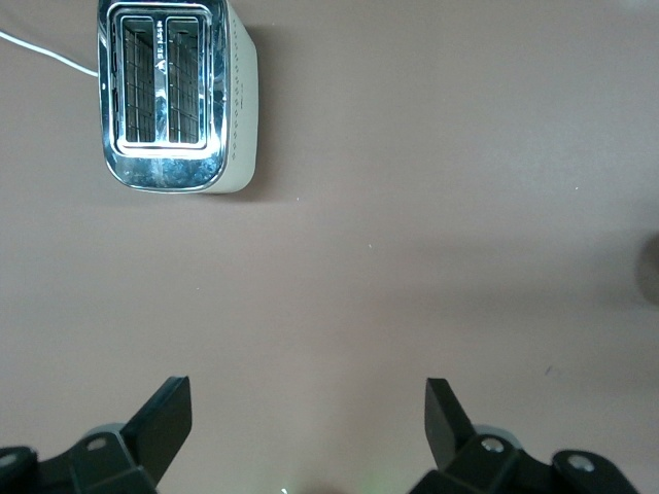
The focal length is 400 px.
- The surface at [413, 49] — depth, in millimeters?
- Roughly 612 mm.
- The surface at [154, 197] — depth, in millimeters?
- Roughly 655 mm.
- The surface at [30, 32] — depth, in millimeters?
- Roughly 625 mm.
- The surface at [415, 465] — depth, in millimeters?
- Roughly 708 mm.
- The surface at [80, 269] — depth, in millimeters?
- Roughly 676 mm.
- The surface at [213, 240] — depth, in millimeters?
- Roughly 662 mm.
